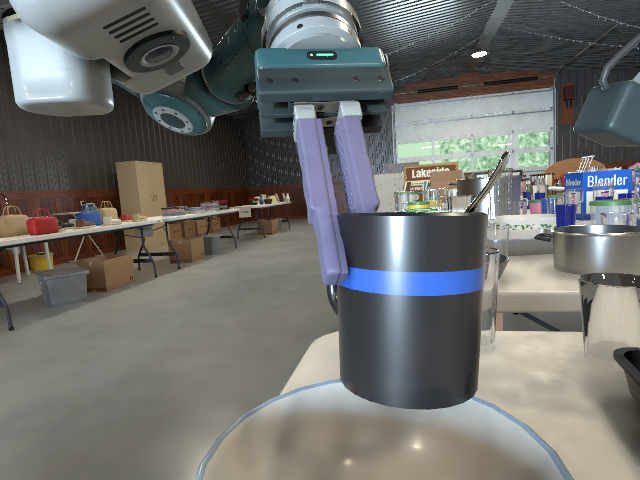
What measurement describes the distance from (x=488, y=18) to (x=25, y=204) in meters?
9.833

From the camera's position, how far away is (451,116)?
44.547ft

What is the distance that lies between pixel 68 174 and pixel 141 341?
5.893 metres

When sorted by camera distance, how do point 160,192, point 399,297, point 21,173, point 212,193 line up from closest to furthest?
point 399,297, point 21,173, point 160,192, point 212,193

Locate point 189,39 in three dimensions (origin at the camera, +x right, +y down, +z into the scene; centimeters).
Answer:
(-7.7, -11.9, 24.1)

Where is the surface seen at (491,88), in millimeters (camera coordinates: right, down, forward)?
(5610, -4956, 13276)

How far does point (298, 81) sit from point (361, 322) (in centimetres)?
14.3

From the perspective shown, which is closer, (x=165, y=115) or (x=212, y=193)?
(x=165, y=115)

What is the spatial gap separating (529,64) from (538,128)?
200.9 cm

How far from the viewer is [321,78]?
0.792 feet

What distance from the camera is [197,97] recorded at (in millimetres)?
433

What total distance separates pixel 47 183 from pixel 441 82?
1177.6 cm

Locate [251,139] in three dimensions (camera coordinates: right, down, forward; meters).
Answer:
(-2.576, -3.780, 15.263)

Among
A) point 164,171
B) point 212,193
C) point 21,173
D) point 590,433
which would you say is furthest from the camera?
point 212,193

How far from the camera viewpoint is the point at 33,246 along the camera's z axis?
660.2cm

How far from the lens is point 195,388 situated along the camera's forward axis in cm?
209.2

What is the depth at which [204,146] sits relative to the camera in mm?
12317

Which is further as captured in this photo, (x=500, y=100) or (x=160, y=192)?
(x=500, y=100)

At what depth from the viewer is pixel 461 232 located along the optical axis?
0.184 m

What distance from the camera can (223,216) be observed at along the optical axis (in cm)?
1335.0

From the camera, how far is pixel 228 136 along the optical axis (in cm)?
1399.1

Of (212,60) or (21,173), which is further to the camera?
(21,173)

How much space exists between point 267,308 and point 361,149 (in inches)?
131.45
